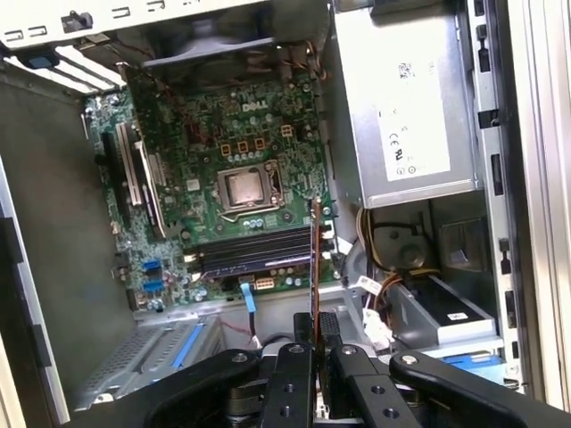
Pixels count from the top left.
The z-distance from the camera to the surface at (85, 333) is 32 cm.
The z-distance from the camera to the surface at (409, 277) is 33 cm.
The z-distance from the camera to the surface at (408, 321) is 32 cm.
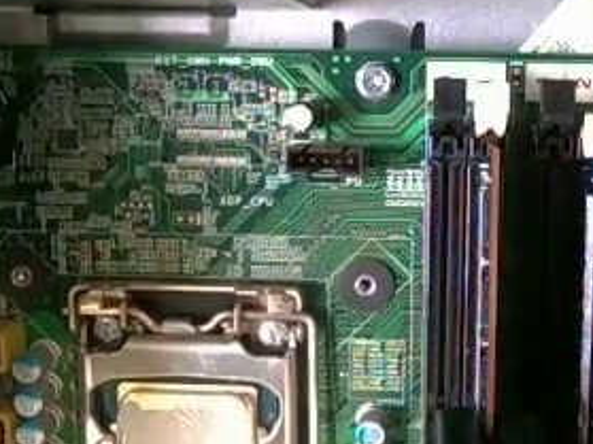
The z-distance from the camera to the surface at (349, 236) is 18 cm.
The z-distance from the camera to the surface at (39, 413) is 19 cm.
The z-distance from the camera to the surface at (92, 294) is 19 cm.
